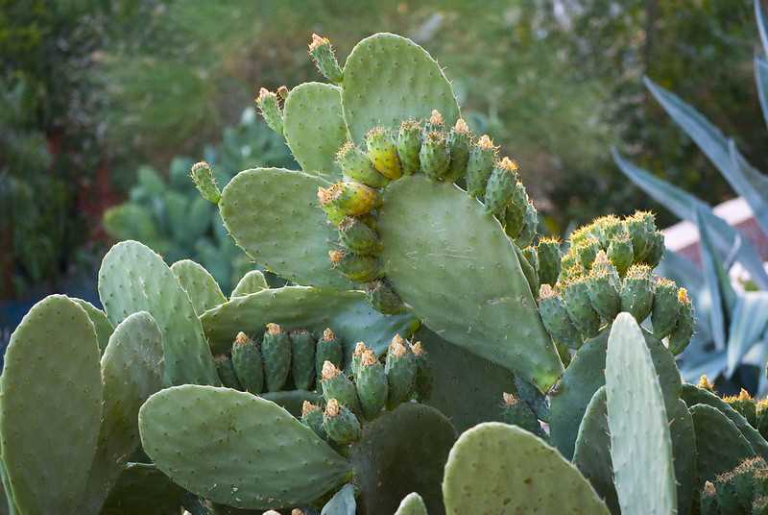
Input: Distance of the small cactus bud at column 276, row 356 from the lens? No need to be exact.
Output: 1.9m.
Input: Report the depth value at the surface at column 521, row 289. No need to be exact.
Output: 1.9m.
Input: Guess how far the flat green cactus pad at column 306, row 315 is from the lens. No need to be exact.
Output: 2.0m.
Input: Need depth of the cactus pad at column 464, row 278 from the camera. No need to be exact.
Output: 1.9m.
Input: farther from camera: the surface at column 599, row 283 than the surface at column 320, row 249? Reply YES or NO.
Output: NO.
Input: What's the distance between the flat green cactus pad at column 306, row 315 and the small cactus bud at column 276, row 356? No need to be exact.
Output: 0.1m.
